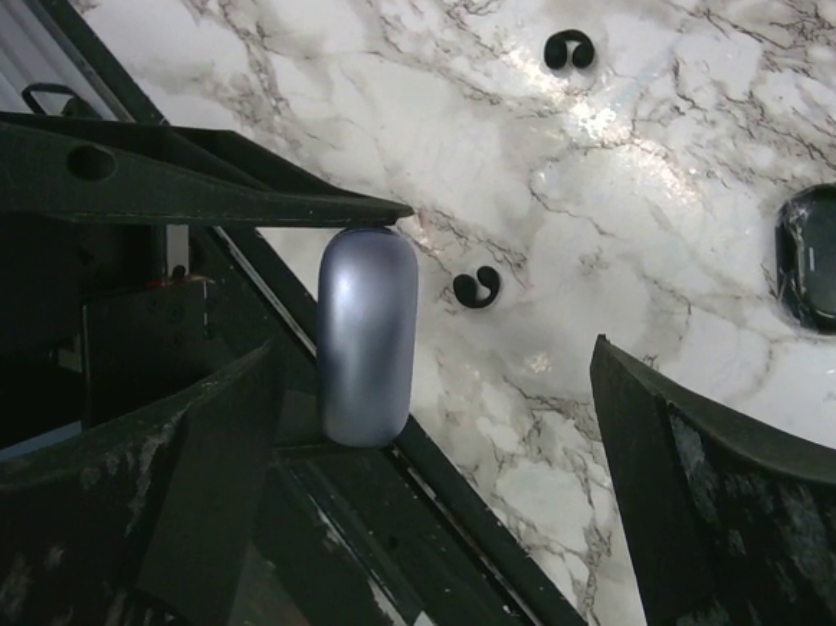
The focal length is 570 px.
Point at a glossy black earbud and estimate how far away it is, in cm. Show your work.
Pixel: (556, 49)
Opposite edges: (544, 49), (594, 49)
Apparent span = 594 − 544 = 50 px
Physical span ≈ 2.7 cm
Distance from the camera = focal length × physical span / apparent span = 570 × 2.7 / 50 = 30.8 cm
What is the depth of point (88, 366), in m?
0.168
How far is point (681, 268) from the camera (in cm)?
28.6
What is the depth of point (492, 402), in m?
0.325
